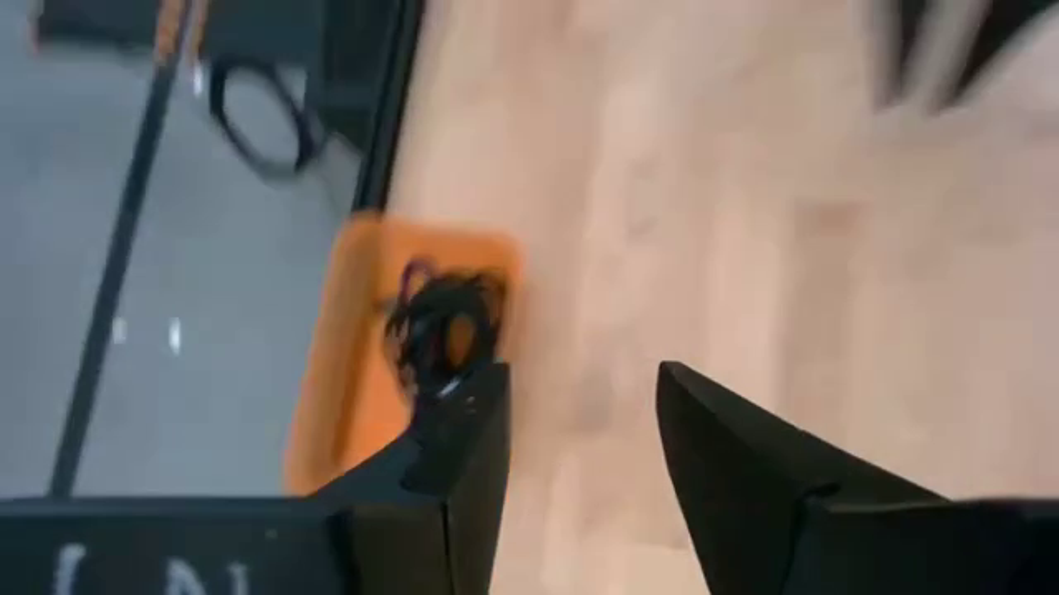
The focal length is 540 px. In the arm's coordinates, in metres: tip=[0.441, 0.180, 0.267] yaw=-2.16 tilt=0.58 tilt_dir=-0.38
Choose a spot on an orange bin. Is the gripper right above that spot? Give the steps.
Orange bin: at (338, 382)
Where the gripper would land: (605, 412)
Gap right in the image ≈ -0.183 m
Gap up in the image ≈ 0.022 m
Image right, in the arm's axes = (cos(yaw), sin(yaw)) = (cos(-2.16), sin(-2.16)) = (-0.556, -0.831)
Image up, in the arm's axes = (-sin(yaw), cos(yaw)) = (0.831, -0.556)
Move = gap right × image right + gap up × image up = -0.183 × (-0.556, -0.831) + 0.022 × (0.831, -0.556) = (0.120, 0.140) m
Target = tip + move = (0.441, 0.180) + (0.120, 0.140) = (0.561, 0.320) m
Distance to move = √(0.120² + 0.140²) = 0.184 m
Lined up (within 0.02 m)? 0.184 ≥ 0.02, so no
